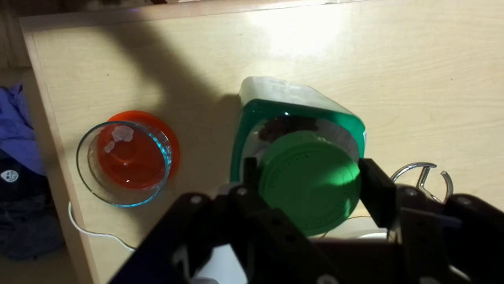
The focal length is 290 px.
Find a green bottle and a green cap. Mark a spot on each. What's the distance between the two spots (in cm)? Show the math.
Green bottle: at (301, 133), depth ≈ 15.6 cm
Green cap: at (310, 176), depth ≈ 14.7 cm
Gap in the image plane ≈ 2.3 cm
Depth gap = 15.6 - 14.7 = 0.9 cm
Distance = √(gap in the image plane² + depth gap²) = √(2.3² + 0.9²) = 2.5 cm
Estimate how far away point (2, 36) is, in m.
1.156
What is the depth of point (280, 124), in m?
0.179
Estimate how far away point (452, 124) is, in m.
0.552
